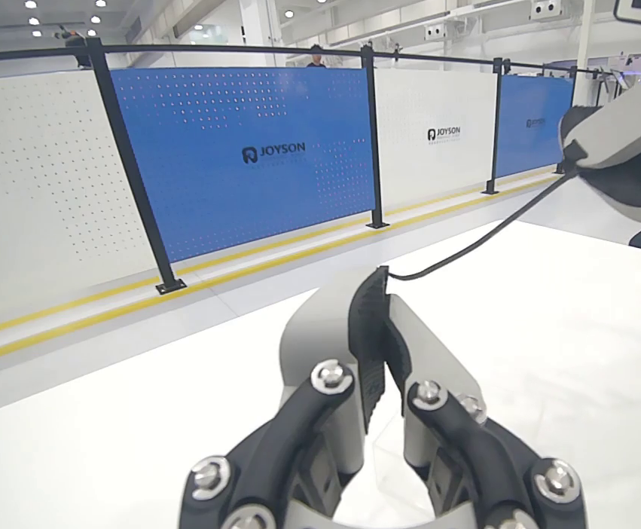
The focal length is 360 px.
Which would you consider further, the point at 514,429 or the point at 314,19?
the point at 314,19

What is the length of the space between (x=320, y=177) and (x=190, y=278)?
1.051 meters

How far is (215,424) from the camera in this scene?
306 mm

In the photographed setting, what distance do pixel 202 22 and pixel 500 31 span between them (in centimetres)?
419.9

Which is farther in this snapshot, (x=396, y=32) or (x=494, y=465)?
(x=396, y=32)

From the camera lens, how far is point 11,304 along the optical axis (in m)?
1.843

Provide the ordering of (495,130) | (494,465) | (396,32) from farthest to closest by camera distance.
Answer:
(396,32) → (495,130) → (494,465)

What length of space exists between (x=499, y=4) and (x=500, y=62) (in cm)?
265.6

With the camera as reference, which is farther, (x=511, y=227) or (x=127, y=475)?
(x=511, y=227)

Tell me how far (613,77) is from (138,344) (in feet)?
16.251

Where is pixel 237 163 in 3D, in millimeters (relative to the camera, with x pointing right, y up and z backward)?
(-472, 583, -2215)

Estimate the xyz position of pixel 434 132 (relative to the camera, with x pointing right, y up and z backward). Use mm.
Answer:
(901, 1059, -2857)

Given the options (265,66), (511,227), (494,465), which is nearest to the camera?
(494,465)

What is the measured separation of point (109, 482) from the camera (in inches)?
10.47

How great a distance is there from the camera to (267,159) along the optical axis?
2.296 m

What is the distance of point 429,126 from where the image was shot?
2820mm

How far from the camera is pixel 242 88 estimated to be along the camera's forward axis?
2141 mm

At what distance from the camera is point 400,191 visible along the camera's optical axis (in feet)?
9.514

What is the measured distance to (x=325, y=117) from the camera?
7.880 ft

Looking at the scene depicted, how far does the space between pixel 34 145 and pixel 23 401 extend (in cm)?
176.8

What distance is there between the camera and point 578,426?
245 millimetres

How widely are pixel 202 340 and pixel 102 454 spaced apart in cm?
16.0

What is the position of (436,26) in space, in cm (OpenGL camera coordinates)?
(164.0, 342.2, -516.5)
